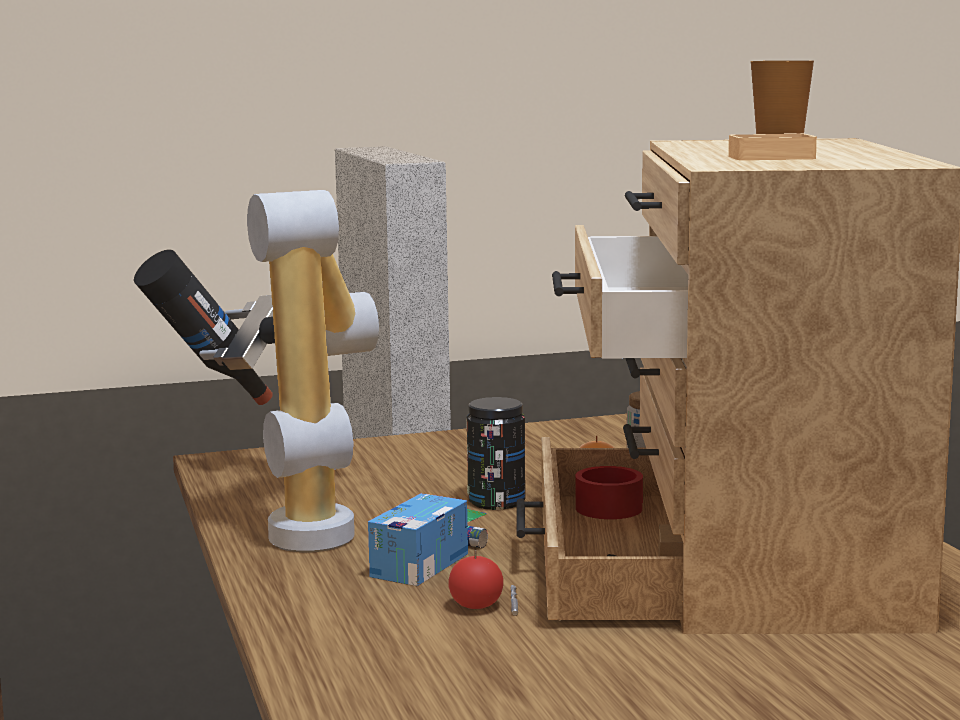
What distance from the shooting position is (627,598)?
5.343ft

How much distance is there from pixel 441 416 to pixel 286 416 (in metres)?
2.615

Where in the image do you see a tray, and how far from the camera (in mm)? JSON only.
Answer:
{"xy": [772, 146], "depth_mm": 1641}

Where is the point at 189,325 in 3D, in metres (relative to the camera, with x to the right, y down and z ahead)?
(-0.440, -0.052, 2.198)

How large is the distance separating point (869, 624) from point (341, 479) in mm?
888

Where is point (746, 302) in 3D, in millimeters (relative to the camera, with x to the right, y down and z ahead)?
(282, -61, 1536)

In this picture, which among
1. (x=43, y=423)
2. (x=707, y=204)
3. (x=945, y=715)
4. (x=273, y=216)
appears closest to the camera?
(x=945, y=715)

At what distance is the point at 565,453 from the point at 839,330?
0.602 meters

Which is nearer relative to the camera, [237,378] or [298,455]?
[298,455]

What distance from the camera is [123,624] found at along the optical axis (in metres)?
3.619

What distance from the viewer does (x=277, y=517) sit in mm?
1927

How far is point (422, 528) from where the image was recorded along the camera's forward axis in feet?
5.803

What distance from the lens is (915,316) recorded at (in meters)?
1.535

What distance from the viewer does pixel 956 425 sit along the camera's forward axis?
5.361m

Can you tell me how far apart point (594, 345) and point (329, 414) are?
472 millimetres

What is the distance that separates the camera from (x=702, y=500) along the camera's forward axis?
1.584 m

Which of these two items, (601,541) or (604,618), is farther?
(601,541)

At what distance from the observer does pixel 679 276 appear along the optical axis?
1.999 metres

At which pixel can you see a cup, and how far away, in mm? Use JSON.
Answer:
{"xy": [781, 95], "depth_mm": 1705}
